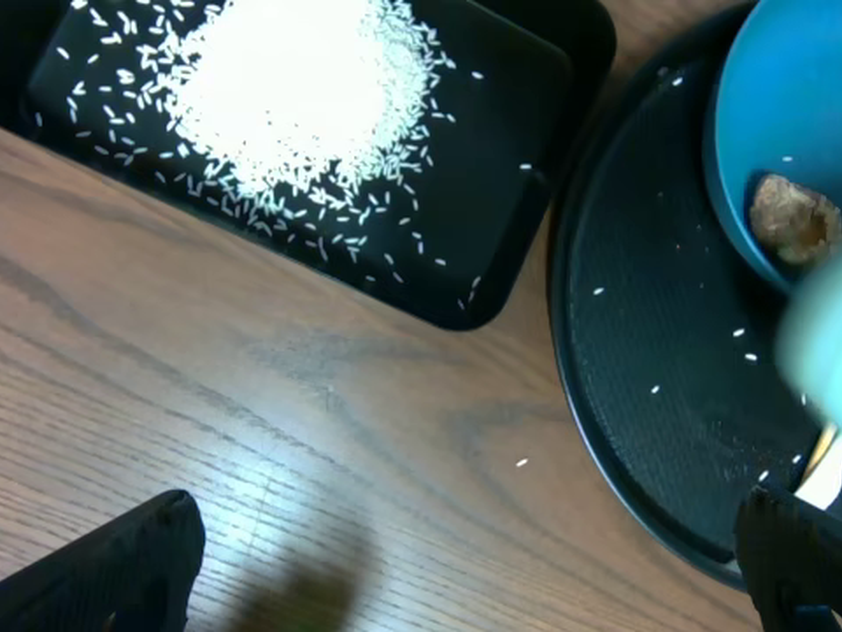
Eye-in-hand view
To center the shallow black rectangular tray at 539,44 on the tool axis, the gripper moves 3.9 centimeters right and 6.9 centimeters up.
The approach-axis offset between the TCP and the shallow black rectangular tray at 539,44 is 28.8 centimeters.
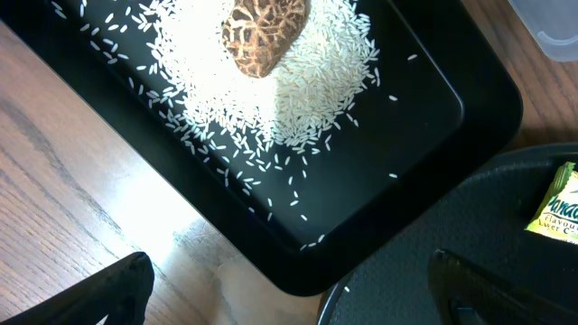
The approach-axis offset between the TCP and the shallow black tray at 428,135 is 12.8 centimeters.
